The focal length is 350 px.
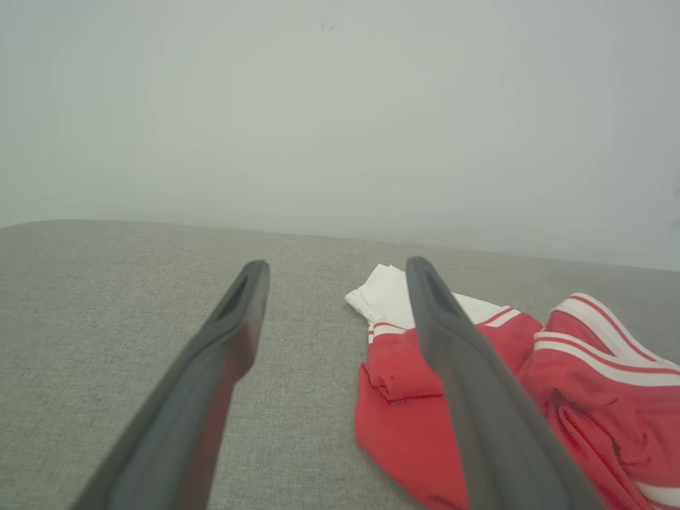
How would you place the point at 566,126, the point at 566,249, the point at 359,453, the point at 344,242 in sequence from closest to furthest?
the point at 359,453 → the point at 344,242 → the point at 566,126 → the point at 566,249

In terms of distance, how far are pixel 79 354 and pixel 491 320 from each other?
33.0 cm

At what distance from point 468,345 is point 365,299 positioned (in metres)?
0.25

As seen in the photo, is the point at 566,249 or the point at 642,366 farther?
the point at 566,249

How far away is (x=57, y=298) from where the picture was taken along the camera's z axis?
0.30m

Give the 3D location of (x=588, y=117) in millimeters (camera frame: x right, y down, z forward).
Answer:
(430, -237, 565)

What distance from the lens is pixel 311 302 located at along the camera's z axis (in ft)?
1.07

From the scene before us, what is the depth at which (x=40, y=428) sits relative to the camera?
0.675 ft

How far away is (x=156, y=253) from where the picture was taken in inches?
14.98

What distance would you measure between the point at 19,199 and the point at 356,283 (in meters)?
0.64

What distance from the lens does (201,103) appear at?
1.758 ft

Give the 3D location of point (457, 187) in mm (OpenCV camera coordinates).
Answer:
(212, -123, 616)

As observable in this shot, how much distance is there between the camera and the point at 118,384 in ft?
0.77

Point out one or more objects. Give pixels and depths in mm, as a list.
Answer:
- shirt (610,396): 197 mm

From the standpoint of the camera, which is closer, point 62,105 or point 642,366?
point 642,366

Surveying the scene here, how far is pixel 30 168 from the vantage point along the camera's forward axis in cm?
57.8

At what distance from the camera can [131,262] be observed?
0.36 m

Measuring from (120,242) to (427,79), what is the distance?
1.589 feet
